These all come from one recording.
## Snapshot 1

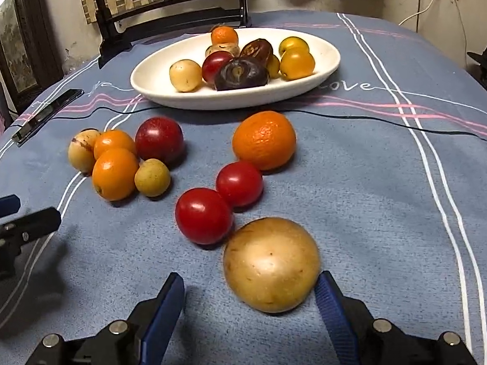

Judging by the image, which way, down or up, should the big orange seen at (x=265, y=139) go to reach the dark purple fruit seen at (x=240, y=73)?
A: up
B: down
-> A
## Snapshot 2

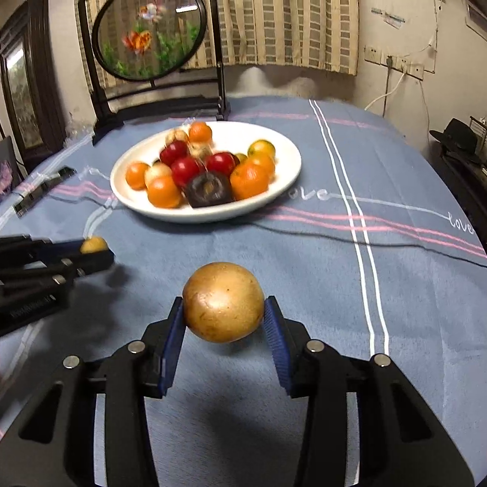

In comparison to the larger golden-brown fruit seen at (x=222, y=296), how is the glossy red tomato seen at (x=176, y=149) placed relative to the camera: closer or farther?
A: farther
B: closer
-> A
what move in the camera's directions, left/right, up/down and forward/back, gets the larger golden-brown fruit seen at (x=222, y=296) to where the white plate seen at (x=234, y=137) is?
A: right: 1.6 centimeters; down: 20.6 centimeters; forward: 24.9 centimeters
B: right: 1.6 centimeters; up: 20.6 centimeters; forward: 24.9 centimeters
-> B
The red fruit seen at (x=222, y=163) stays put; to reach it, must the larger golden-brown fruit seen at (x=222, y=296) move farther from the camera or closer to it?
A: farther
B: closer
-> A
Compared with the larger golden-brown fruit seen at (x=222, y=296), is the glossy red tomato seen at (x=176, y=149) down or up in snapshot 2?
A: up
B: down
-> A
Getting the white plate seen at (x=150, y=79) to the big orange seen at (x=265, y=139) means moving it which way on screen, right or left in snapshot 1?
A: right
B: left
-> A
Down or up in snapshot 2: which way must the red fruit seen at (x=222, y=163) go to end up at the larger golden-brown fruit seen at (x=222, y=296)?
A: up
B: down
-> B
